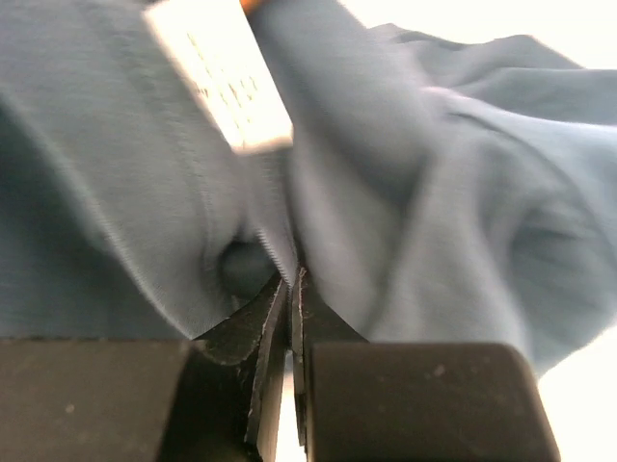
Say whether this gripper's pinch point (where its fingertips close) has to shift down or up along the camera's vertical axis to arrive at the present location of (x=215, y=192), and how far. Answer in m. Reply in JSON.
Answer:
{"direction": "up", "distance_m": 0.032}

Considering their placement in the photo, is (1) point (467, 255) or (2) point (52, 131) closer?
(2) point (52, 131)

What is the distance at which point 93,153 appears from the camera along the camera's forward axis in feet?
0.370

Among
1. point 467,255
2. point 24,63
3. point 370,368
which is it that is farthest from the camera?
point 467,255

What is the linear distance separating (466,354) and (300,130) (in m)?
0.124

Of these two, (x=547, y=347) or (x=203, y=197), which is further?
(x=547, y=347)

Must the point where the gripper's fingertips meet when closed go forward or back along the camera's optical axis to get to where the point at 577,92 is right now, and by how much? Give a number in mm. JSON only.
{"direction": "forward", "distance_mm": 69}

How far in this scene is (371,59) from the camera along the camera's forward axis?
141 mm

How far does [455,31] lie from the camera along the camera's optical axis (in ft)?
0.984

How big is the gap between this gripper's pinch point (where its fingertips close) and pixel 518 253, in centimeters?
9.1

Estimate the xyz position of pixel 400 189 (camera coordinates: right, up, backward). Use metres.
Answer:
(0.035, 0.018, -0.144)

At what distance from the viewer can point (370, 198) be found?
14.7cm

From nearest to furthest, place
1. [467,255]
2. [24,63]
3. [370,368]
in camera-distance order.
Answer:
1. [370,368]
2. [24,63]
3. [467,255]

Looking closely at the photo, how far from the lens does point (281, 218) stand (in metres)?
0.142

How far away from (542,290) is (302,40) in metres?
0.137

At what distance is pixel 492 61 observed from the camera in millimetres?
256

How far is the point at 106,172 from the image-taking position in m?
0.115

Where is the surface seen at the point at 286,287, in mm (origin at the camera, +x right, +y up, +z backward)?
(-7, -16, -124)

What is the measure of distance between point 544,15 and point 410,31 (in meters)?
0.097

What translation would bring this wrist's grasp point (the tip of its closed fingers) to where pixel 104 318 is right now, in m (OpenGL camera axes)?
(-0.079, -0.017, -0.007)

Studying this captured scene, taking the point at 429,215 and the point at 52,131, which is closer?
the point at 52,131

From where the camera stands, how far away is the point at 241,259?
14.3cm

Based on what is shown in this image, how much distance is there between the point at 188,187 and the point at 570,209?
13.9 centimetres

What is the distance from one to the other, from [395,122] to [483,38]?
0.646ft

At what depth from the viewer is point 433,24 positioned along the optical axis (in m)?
0.311

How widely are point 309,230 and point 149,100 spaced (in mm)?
67

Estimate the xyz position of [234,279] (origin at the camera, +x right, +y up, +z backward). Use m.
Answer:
(-0.028, -0.016, -0.145)
